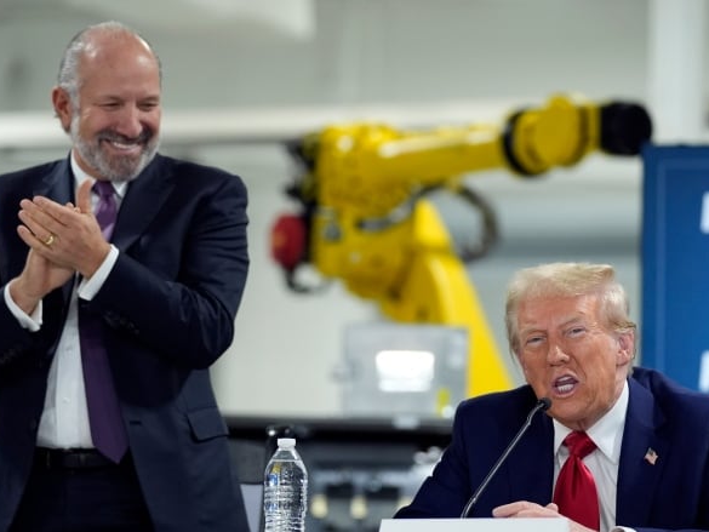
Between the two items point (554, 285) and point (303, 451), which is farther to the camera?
point (303, 451)

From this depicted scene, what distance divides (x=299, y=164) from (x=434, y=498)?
11919 millimetres

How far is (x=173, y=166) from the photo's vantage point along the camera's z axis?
19.7 ft

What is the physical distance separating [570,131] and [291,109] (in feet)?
31.7

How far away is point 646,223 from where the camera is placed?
10284mm

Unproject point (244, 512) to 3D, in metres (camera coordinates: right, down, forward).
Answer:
(-0.19, 0.42, 5.82)

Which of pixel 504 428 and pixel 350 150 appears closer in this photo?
pixel 504 428

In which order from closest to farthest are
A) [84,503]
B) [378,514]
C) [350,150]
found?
[84,503] → [378,514] → [350,150]

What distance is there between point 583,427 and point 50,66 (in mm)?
20619

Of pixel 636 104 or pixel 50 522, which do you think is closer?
pixel 50 522

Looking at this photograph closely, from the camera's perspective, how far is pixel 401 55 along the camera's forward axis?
24842 mm

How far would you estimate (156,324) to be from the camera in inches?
216

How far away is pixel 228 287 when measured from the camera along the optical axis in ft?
19.2

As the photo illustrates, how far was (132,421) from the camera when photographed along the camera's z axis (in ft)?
18.2

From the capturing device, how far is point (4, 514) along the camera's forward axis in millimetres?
5546

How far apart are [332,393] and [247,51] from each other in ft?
12.3

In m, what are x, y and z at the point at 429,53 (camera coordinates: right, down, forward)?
(0.54, -1.54, 24.80)

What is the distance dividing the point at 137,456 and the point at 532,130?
30.1ft

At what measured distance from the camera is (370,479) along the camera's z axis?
13.1 meters

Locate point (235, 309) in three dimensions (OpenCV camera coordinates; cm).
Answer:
(-20, 7, 586)

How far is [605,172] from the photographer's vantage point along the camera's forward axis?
2470 cm

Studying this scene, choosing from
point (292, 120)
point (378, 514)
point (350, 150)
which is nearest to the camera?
point (378, 514)

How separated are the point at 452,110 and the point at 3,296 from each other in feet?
55.4
